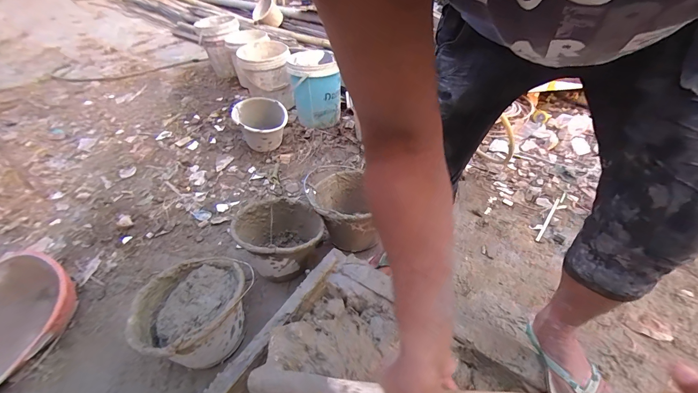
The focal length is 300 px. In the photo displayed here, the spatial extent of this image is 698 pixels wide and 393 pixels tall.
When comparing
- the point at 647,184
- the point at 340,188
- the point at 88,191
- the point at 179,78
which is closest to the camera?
the point at 647,184

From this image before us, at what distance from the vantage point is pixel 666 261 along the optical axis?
0.459 meters

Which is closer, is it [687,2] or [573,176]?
[687,2]

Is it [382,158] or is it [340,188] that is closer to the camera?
[382,158]

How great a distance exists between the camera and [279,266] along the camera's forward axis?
1007 millimetres

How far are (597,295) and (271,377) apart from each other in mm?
660

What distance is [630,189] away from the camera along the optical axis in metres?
0.455

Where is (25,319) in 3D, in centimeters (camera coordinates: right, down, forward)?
(-120.9, 46.1, 113.9)

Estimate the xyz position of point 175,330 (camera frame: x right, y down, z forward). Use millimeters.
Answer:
(-446, 344, 778)

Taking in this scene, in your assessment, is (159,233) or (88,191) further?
(88,191)

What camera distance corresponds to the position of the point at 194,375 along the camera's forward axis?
0.872 meters

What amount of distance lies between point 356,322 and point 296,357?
9.26 inches

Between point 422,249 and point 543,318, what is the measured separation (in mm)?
624

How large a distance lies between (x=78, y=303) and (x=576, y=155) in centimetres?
214.6

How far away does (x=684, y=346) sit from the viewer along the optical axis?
0.826m

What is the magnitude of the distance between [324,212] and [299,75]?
938 mm

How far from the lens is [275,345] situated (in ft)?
2.113

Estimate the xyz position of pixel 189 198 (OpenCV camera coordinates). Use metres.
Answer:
(-0.753, 0.011, 1.430)

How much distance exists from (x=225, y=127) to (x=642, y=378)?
6.853 feet

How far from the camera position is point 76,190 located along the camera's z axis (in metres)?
1.516

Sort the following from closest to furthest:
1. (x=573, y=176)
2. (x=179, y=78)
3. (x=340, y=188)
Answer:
1. (x=340, y=188)
2. (x=573, y=176)
3. (x=179, y=78)

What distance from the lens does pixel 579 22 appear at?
0.251 metres

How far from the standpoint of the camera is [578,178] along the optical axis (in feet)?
4.347
